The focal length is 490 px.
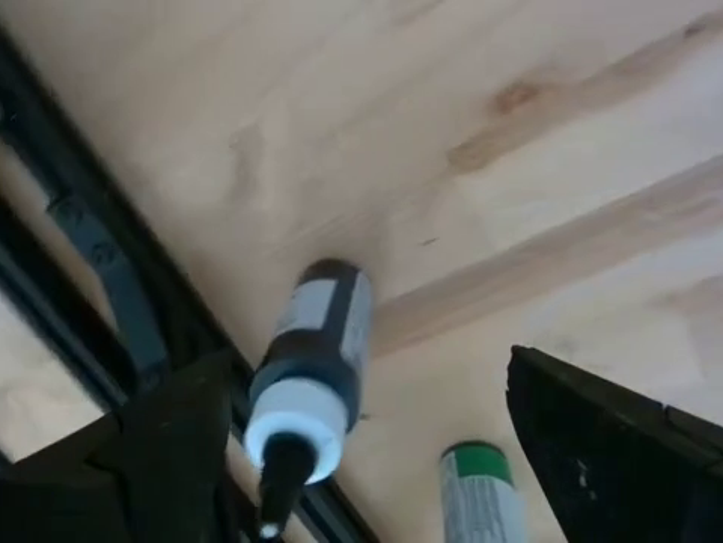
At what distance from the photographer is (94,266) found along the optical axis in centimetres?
20.1

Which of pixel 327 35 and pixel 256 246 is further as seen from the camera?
pixel 256 246

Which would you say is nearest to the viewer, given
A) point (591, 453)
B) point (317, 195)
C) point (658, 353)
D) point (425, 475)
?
point (591, 453)

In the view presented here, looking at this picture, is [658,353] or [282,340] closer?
[282,340]

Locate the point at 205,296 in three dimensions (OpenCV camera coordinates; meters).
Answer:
(-0.077, 0.012, 0.233)

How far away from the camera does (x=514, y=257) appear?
0.712 feet

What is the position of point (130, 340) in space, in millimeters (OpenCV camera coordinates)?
(-99, 29, 200)

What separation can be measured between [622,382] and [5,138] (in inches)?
11.61

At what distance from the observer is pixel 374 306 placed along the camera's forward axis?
0.760 ft

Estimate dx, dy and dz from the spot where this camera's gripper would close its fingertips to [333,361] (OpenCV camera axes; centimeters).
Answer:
(-1.0, 0.8, 4.2)

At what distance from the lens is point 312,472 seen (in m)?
0.132

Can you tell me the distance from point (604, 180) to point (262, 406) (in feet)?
0.519

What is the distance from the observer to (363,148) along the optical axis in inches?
7.85

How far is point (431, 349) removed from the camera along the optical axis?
240 mm

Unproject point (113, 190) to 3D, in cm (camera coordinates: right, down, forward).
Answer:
(-10.9, -3.5, 20.5)

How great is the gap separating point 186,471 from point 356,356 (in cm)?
9.4

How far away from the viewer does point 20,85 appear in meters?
0.171

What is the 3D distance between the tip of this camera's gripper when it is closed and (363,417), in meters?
0.162

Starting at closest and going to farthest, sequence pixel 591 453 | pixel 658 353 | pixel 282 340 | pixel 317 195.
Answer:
pixel 591 453
pixel 282 340
pixel 317 195
pixel 658 353

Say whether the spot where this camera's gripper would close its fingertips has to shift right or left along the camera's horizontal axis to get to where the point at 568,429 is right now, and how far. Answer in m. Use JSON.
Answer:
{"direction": "right", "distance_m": 0.034}

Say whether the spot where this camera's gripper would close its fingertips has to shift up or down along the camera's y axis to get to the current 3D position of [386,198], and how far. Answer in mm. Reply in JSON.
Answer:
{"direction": "up", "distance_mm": 51}

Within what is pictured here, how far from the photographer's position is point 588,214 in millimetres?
208

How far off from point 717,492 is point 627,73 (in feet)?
0.549

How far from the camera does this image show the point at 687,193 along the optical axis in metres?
0.202

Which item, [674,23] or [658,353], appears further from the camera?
[658,353]

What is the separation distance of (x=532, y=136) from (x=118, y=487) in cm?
18.6

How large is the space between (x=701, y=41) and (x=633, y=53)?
21 mm
